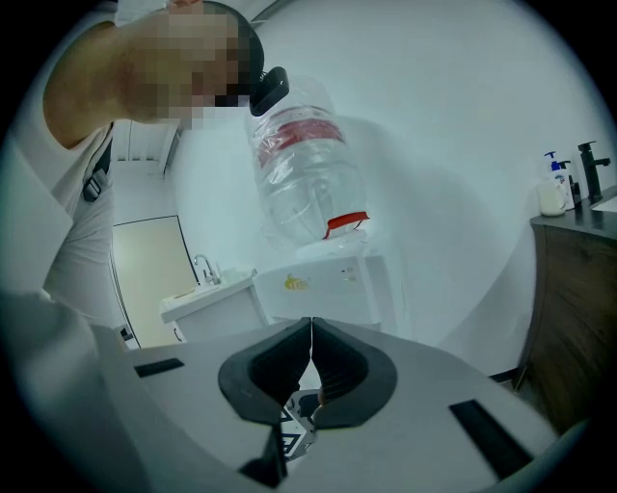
Between the white sink cabinet at 206,303 and the big upturned bottle at 304,164, the distance is 66 centimeters.
From where the picture was taken, the big upturned bottle at 304,164 is about 25 centimeters away.
Seen from the camera, of the white sink cabinet at 206,303 and the spot at 233,220 the further one is the spot at 233,220.
Relative to the camera, the spot at 349,376 sits at a depth of 6 centimeters.
Between the tap at 213,277 and the spot at 188,194, the more distant from the lens is the spot at 188,194.
